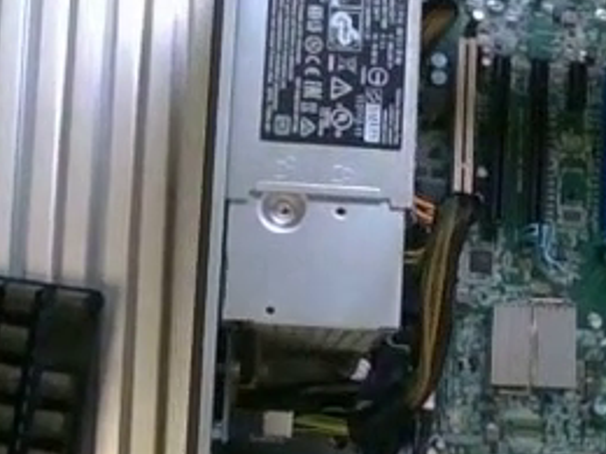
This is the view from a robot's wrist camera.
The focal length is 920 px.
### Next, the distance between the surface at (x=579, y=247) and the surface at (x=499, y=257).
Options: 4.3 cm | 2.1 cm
4.3 cm

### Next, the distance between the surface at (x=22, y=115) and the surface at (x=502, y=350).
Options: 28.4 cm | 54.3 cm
28.4 cm

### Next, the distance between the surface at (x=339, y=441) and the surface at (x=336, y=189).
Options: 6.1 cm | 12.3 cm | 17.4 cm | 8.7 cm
12.3 cm

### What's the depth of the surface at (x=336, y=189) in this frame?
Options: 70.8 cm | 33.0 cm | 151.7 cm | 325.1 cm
33.0 cm

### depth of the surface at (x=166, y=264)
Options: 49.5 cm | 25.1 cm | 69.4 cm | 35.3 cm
49.5 cm

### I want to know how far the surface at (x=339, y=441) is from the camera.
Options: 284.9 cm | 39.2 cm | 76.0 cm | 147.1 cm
39.2 cm

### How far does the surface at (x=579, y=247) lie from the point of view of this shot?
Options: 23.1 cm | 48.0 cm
48.0 cm

